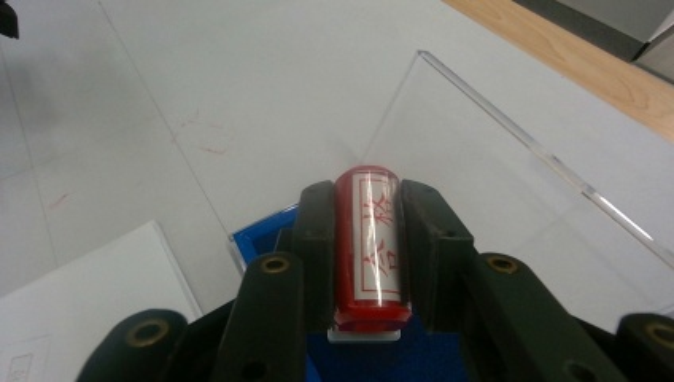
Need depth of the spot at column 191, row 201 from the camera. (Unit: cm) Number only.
22.5
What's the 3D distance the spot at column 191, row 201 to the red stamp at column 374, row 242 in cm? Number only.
17.4
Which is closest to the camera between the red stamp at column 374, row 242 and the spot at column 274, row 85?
red stamp at column 374, row 242
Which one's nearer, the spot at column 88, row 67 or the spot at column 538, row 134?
spot at column 538, row 134
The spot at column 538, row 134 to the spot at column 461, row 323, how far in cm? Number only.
23.3
